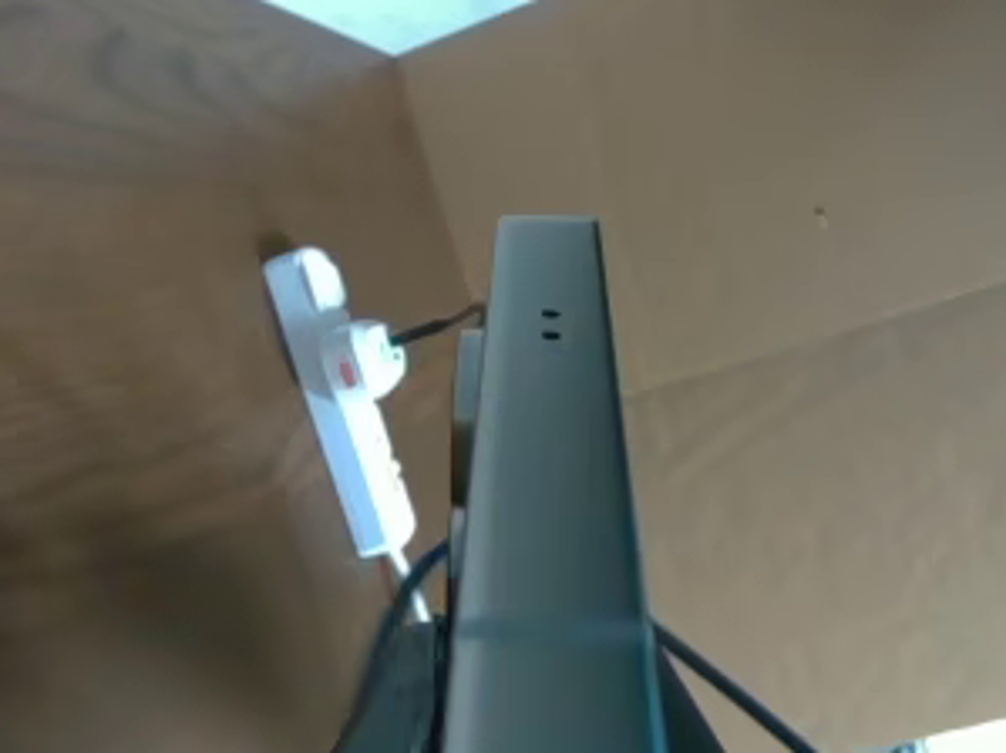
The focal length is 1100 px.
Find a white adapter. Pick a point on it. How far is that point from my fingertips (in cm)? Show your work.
Where the fingertips would meet: at (553, 683), depth ≈ 9.5 cm
White adapter: at (348, 361), depth ≈ 69.0 cm
Forward = object depth − fingertip depth = 69.0 − 9.5 = 59.5 cm
Right of the fingertips ≈ -13.5 cm
Down from the fingertips ≈ 0.7 cm
Distance = √(forward² + right² + down²) = √(59.5² + (-13.5)² + 0.7²) = 61.0 cm
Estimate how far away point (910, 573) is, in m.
1.04
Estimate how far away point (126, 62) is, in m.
0.63
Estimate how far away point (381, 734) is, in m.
0.07
